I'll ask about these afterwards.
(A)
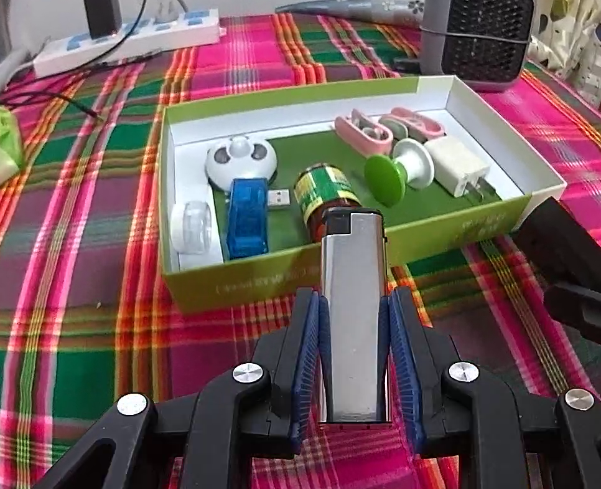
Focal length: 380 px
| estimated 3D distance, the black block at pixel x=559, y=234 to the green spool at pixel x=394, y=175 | 0.101 meters |
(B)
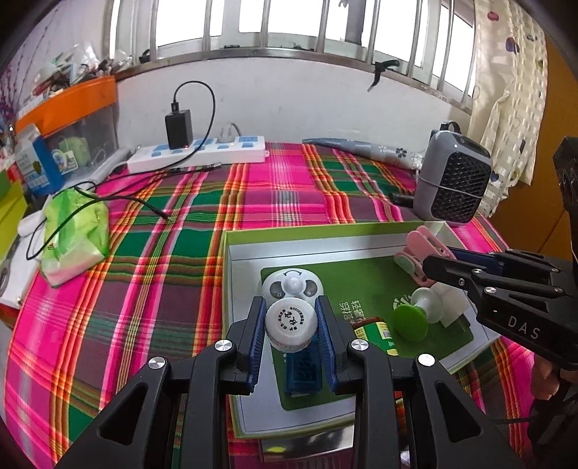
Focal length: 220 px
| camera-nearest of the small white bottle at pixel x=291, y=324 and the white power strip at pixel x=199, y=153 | the small white bottle |
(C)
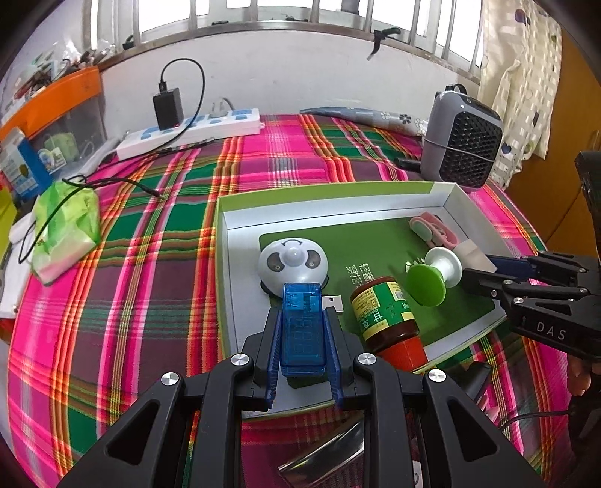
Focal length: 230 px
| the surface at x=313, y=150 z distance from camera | 0.294 meters |
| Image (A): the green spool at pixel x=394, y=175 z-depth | 0.211 meters |
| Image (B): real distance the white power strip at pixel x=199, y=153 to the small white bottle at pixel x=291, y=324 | 0.322 meters |
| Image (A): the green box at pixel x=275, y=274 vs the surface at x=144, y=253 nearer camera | the green box at pixel x=275, y=274 |
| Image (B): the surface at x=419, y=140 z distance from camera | 0.569 meters |
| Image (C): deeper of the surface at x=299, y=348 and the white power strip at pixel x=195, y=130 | the white power strip at pixel x=195, y=130 |
